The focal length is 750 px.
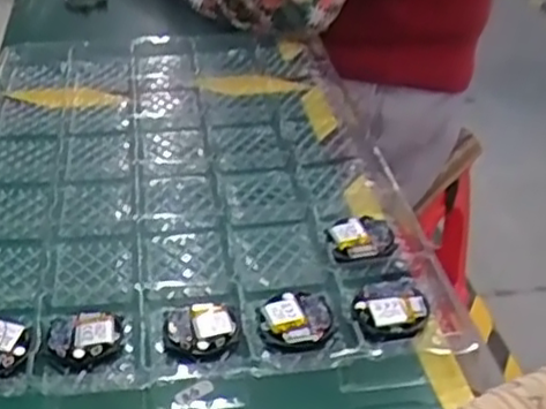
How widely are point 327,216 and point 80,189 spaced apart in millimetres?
181

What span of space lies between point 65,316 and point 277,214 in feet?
0.537

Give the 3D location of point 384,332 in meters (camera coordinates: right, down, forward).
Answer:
(0.062, 0.071, 0.422)

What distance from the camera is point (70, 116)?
62.3cm

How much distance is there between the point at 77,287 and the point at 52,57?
305mm

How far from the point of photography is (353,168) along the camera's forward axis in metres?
0.572

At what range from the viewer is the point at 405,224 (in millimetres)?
507

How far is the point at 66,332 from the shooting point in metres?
0.416

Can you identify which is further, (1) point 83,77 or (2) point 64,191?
(1) point 83,77

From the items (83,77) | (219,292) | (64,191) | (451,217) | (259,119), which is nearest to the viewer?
(219,292)

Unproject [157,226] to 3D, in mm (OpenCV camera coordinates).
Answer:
(-79, 15, 509)

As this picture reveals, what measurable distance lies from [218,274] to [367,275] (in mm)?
92

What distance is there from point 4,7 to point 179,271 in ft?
1.704

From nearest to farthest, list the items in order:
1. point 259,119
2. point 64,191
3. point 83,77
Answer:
point 64,191 → point 259,119 → point 83,77

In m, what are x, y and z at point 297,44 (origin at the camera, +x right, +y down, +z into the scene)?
(0.024, -0.159, 0.752)

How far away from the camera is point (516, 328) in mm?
1644

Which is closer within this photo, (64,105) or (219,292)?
(219,292)

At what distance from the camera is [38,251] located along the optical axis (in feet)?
1.587

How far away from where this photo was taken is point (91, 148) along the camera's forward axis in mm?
587

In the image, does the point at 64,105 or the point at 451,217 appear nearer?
the point at 64,105

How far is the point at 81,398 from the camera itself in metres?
0.370

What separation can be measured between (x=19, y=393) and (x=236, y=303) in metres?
0.131

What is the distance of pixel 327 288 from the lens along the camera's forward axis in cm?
46.0
